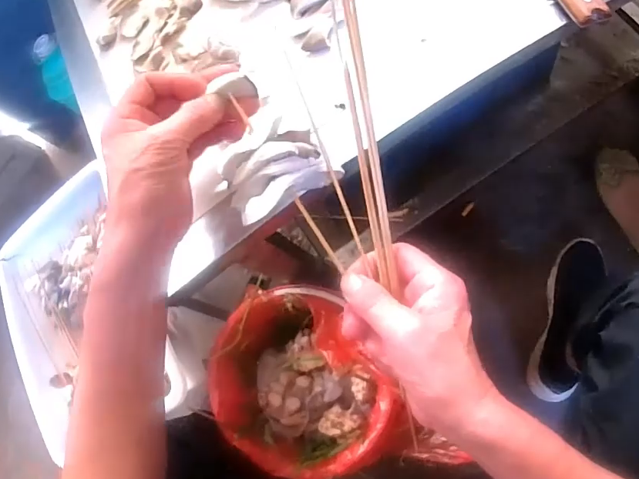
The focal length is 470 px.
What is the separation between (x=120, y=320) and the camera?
276mm

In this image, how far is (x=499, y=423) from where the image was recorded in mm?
248

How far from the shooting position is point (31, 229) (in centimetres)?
65.1

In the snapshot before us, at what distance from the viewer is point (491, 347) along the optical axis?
728mm

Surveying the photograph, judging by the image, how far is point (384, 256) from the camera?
300 millimetres

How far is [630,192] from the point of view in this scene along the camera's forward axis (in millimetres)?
682

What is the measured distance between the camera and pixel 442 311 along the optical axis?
0.28 m

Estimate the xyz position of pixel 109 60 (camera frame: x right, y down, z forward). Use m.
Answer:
(-0.221, -0.192, 0.437)

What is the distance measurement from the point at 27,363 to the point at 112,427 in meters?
0.44

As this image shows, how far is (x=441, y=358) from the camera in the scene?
0.26 m

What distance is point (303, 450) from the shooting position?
0.57 m

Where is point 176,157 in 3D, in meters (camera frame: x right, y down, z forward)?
(-0.090, -0.053, 0.287)

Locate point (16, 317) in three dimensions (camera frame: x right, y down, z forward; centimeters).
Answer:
(-46.5, 10.3, 60.8)
